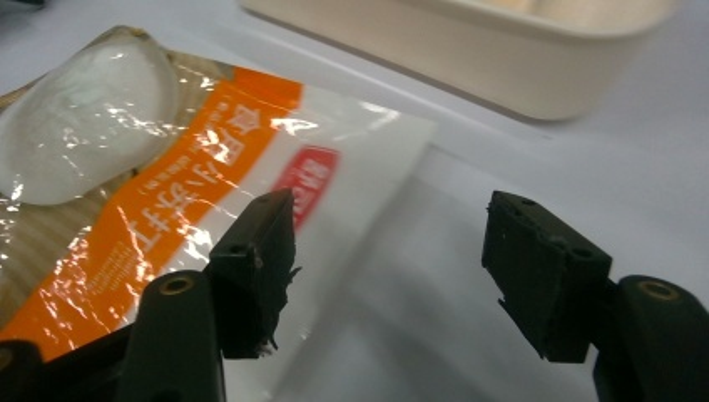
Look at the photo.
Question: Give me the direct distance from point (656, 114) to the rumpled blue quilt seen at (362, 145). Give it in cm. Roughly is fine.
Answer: I can't answer that: there isn't a rumpled blue quilt in the photo.

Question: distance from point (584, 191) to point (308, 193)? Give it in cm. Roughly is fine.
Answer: 11 cm

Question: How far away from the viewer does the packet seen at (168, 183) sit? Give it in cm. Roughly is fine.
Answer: 15 cm

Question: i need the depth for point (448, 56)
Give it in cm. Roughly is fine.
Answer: 16 cm

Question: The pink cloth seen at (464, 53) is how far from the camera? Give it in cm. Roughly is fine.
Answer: I can't answer that: there isn't a pink cloth in the photo.

